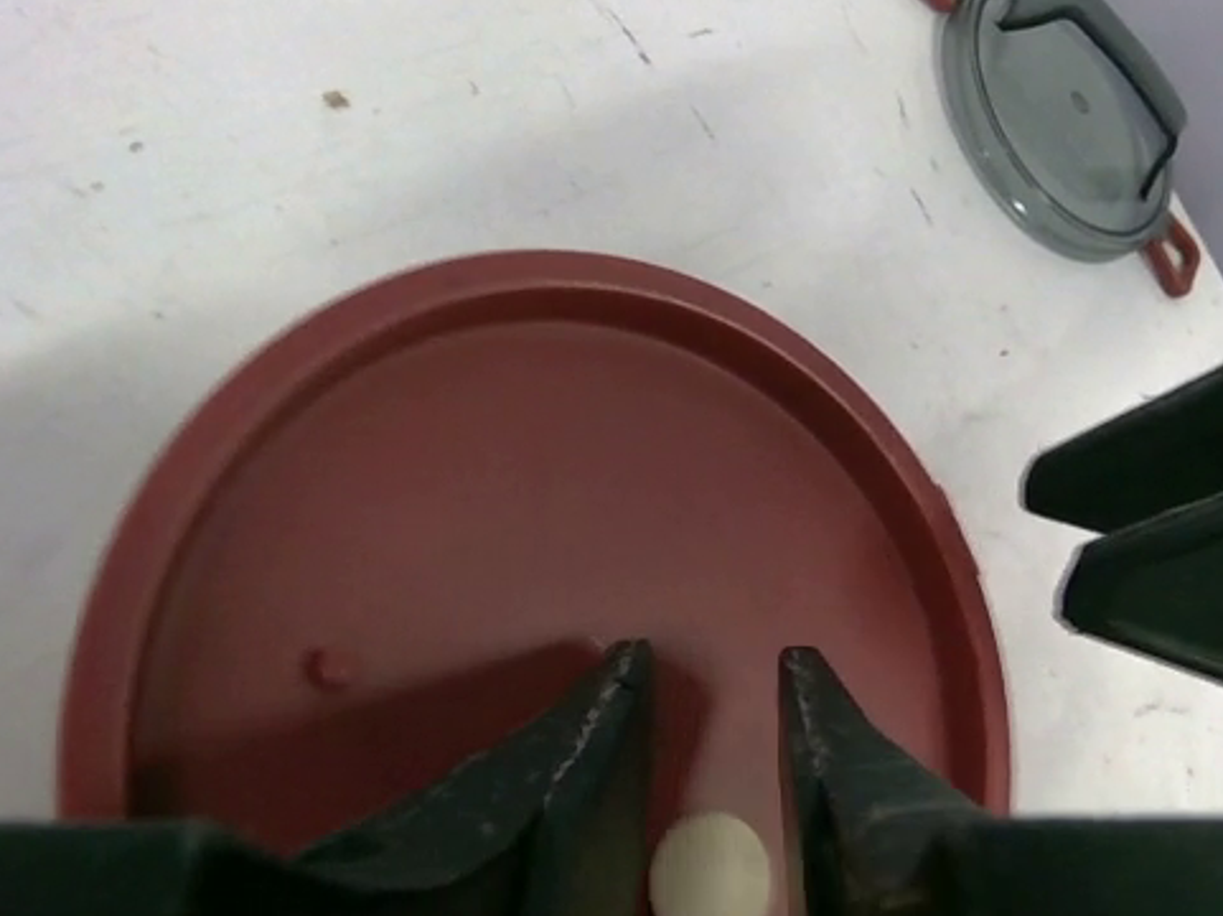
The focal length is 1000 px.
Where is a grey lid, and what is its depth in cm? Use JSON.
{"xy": [1053, 92], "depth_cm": 44.9}
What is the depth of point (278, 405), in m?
0.131
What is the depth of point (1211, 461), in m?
0.209
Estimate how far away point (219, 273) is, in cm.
25.4
